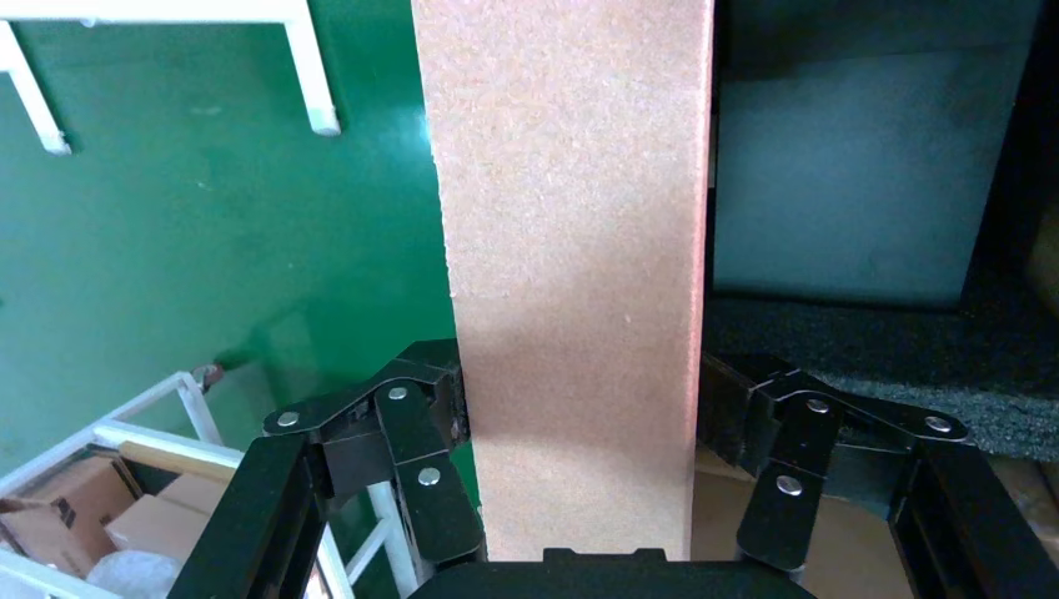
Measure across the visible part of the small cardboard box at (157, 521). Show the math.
True span ≈ 10.4 cm
Endpoints: (147, 551), (165, 500)
Span in the image = √((165 - 147)² + (551 - 500)²) = 54 px
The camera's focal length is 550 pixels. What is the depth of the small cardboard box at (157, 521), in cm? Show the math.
Distance from the camera = focal length × true span / span in the image = 550 × 10.4 / 54 = 105.9 cm
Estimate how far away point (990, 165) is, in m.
0.342
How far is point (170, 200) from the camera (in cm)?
127.6
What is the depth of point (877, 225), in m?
0.380
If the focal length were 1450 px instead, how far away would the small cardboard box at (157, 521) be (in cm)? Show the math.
Distance from the camera = focal length × true span / span in the image = 1450 × 10.4 / 54 = 279.3 cm
